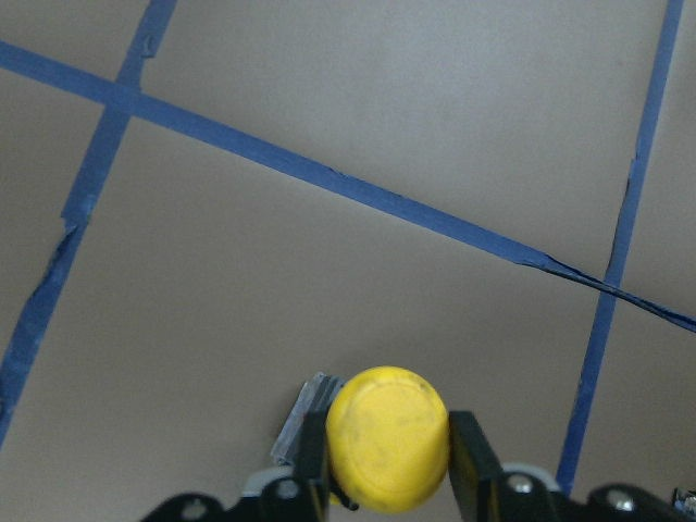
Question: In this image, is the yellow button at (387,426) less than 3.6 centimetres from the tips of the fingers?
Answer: Yes

